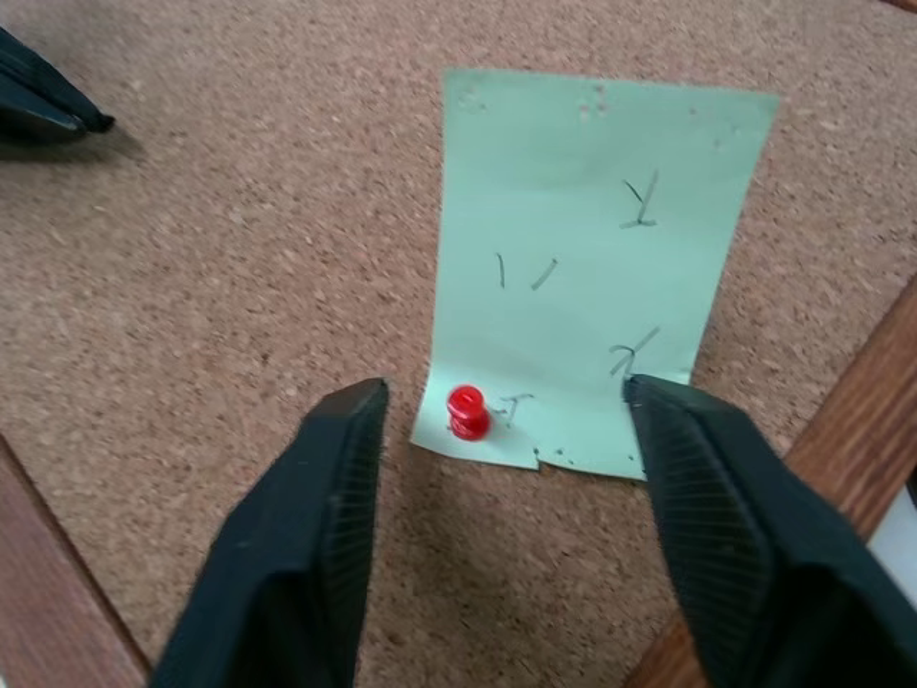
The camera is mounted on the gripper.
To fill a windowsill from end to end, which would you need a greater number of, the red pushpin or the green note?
the red pushpin
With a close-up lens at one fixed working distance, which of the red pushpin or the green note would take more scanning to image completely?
the green note
